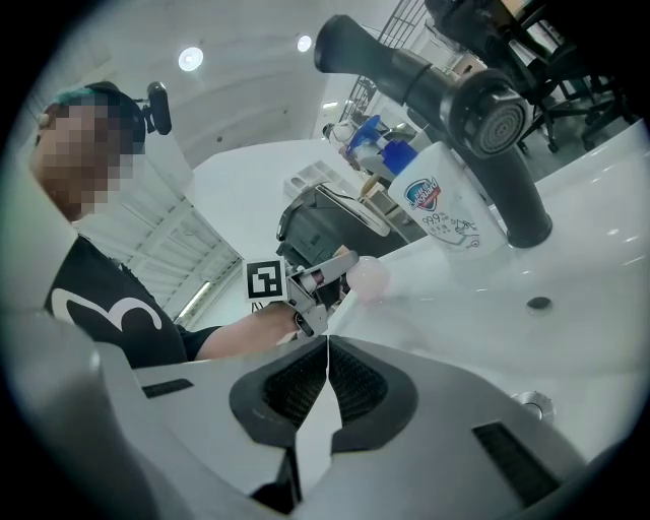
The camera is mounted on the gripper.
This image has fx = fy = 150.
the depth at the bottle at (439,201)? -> 10.9 cm.
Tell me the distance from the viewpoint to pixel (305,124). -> 550.4 cm.
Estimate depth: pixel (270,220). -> 229.4 cm.
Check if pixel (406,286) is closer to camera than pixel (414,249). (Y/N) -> Y.
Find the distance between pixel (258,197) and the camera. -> 231.8 cm.
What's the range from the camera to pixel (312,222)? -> 118.9 cm.
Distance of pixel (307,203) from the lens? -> 116.2 cm.
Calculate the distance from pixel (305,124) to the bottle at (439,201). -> 817.5 cm.
